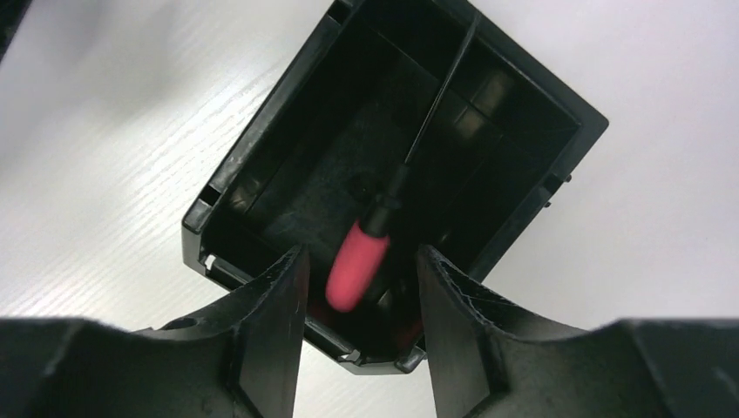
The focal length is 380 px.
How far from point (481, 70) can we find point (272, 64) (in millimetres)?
120

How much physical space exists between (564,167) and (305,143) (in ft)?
0.46

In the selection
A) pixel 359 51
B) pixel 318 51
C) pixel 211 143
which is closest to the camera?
pixel 318 51

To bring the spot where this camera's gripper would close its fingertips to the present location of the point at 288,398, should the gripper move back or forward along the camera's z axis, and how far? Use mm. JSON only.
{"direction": "back", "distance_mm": 44}

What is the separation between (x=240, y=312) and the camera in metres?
0.08

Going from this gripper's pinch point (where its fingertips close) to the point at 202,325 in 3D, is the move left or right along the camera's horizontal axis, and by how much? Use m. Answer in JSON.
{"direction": "left", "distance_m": 0.030}

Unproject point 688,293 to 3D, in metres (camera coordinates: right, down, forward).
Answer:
(0.217, 0.057, 0.253)

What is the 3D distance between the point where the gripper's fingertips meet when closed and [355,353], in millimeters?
82

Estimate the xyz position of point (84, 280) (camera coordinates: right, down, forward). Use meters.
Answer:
(-0.179, 0.045, 0.237)

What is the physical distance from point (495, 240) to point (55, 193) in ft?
0.84

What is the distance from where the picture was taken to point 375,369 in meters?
0.20

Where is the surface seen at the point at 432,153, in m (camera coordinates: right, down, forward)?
(0.040, -0.034, 0.230)

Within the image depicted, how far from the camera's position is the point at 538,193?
16.4 cm

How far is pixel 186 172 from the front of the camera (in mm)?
229

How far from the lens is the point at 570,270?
248 mm

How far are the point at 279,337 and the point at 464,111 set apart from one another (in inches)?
7.01

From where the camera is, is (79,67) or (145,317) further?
(145,317)

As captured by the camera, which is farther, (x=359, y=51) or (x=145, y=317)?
(x=145, y=317)

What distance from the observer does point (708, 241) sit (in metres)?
0.25

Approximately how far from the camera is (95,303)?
9.45 inches

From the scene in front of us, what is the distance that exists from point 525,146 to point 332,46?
112 millimetres

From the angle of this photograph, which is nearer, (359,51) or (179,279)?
(359,51)

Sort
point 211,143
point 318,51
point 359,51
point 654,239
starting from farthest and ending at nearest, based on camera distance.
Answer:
point 654,239
point 211,143
point 359,51
point 318,51

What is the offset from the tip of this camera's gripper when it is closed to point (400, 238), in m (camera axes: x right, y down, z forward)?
(0.022, 0.001, 0.088)

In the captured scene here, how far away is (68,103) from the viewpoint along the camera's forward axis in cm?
21.9

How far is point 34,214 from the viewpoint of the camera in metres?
0.23
